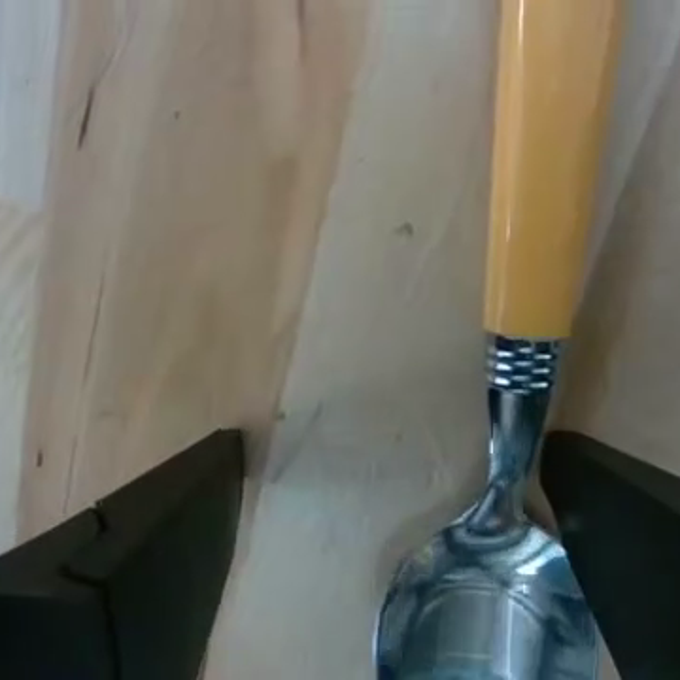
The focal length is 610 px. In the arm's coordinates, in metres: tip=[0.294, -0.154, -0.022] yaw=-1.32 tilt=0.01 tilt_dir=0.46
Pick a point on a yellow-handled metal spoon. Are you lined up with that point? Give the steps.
Yellow-handled metal spoon: at (486, 616)
Going straight down, the gripper lands at: (403, 452)
Error right in the picture ≈ 0.013 m
Error up in the picture ≈ -0.022 m
Picture right, in the arm's axes = (cos(yaw), sin(yaw)) = (cos(-1.32), sin(-1.32)) = (0.248, -0.969)
Picture up, in the arm's axes = (-sin(yaw), cos(yaw)) = (0.969, 0.248)
Move = error right * picture right + error up * picture up = 0.013 * (0.248, -0.969) + (-0.022) * (0.969, 0.248) = (-0.018, -0.018) m
New position = tip + move = (0.294, -0.154) + (-0.018, -0.018) = (0.276, -0.172) m
Length of the move = sqrt((-0.018)^2 + (-0.018)^2) = 0.025 m
Lined up (within 0.02 m)? 0.025 >= 0.02, so no
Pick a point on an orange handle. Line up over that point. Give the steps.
Orange handle: at (558, 31)
Going straight down, the gripper lands at: (403, 452)
Error right in the picture ≈ 0.017 m
Error up in the picture ≈ 0.066 m
Picture right, in the arm's axes = (cos(yaw), sin(yaw)) = (cos(-1.32), sin(-1.32)) = (0.248, -0.969)
Picture up, in the arm's axes = (-sin(yaw), cos(yaw)) = (0.969, 0.248)
Move = error right * picture right + error up * picture up = 0.017 * (0.248, -0.969) + 0.066 * (0.969, 0.248) = (0.068, 0.000) m
New position = tip + move = (0.294, -0.154) + (0.068, 0.000) = (0.362, -0.154) m
Length of the move = sqrt(0.068^2 + 0.000^2) = 0.068 m
Already lined up (within 0.02 m)? 0.068 >= 0.02, so no
